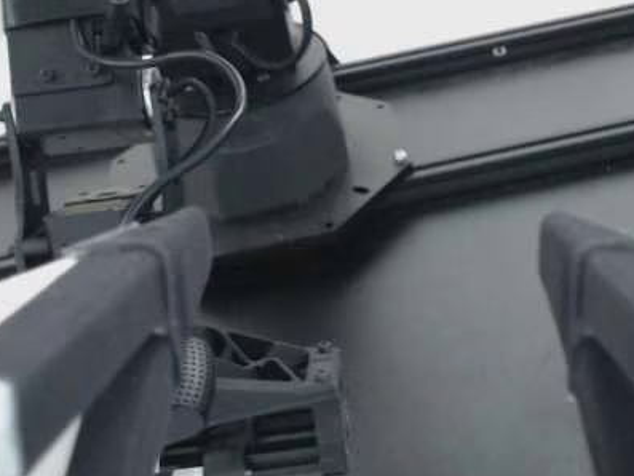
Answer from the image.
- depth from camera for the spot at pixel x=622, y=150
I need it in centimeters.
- Seen from the camera, the spot at pixel x=622, y=150 lies at a depth of 66.4 cm.
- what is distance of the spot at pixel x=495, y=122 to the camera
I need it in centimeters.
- The spot at pixel x=495, y=122 lies at roughly 72.6 cm from the camera.
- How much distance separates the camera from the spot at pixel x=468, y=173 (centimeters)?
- In camera coordinates, the spot at pixel x=468, y=173 has a depth of 66.2 cm.
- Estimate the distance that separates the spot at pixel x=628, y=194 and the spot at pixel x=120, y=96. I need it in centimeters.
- Going straight from the spot at pixel x=628, y=194 to the spot at pixel x=120, y=96 covers 36.5 cm.
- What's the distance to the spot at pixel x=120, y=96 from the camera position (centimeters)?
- The spot at pixel x=120, y=96 has a depth from the camera of 38.8 cm.
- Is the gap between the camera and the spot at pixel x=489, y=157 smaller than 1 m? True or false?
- True
